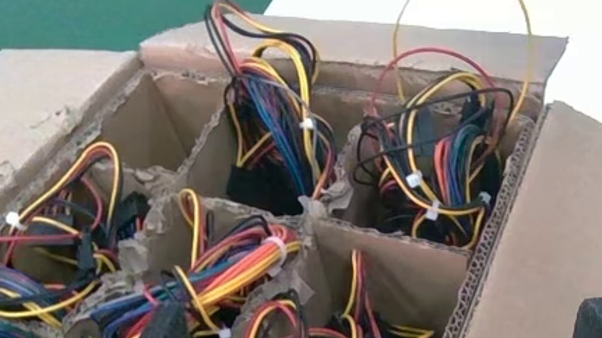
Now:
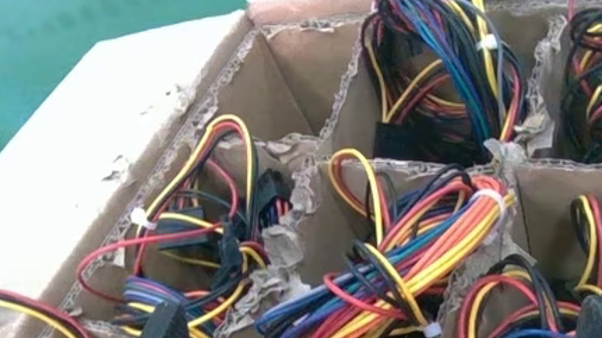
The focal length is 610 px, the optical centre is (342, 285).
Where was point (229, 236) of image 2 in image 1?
[87, 244]
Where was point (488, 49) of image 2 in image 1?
[306, 128]
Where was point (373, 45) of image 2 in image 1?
[234, 104]
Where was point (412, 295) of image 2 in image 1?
[203, 307]
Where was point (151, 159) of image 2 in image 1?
[34, 168]
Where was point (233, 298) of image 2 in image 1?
[84, 293]
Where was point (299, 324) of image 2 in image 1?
[123, 318]
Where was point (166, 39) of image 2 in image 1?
[65, 63]
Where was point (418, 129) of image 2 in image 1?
[268, 174]
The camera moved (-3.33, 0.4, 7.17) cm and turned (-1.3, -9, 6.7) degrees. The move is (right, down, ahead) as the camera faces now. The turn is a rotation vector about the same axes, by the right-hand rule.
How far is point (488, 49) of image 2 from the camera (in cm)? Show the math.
Match in image 1: (306, 128)
Lens distortion: small
Without the rotation = (306, 128) rotated by (1.3, 9, -6.7) degrees = (383, 113)
Shift in x = 383 - 488 = -105 px
Pixels from centre = 383 - 342 = 41 px
Depth = (focal length × move right - pixels from centre × move ahead) / shift = (610 × (-3.33) - 41 × 7.17) / (-105) = (-2031.3 - 293.97) / (-105) = -2325.27 / (-105) = 22.1 cm
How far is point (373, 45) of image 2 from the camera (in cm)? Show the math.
Match in image 1: (234, 104)
Lens distortion: small
Without the rotation = (234, 104) rotated by (1.3, 9, -6.7) degrees = (309, 100)
Shift in x = 309 - 373 = -64 px
Pixels from centre = 309 - 342 = -33 px
Depth = (focal length × move right - pixels from centre × move ahead) / shift = (610 × (-3.33) - (-33) × 7.17) / (-64) = (-2031.3 - (-236.61)) / (-64) = -1794.69 / (-64) = 28.0 cm
